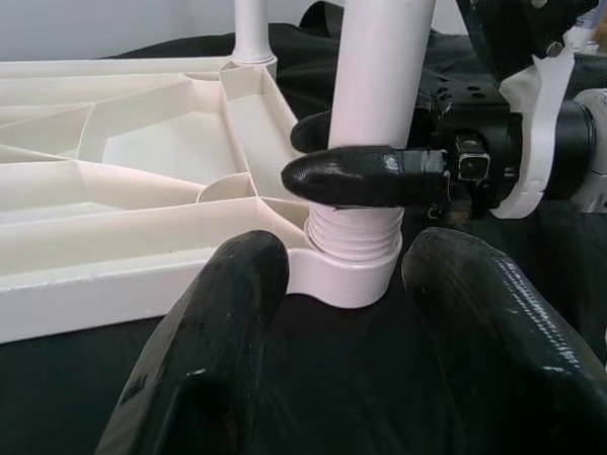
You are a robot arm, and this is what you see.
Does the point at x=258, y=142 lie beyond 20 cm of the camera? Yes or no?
yes

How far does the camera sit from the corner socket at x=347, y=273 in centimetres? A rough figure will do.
about 21 cm

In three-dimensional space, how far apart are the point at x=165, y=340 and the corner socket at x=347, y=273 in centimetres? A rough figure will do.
about 15 cm

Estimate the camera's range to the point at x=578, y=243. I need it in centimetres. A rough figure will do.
about 28 cm

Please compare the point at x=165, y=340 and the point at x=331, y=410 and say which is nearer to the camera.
the point at x=165, y=340

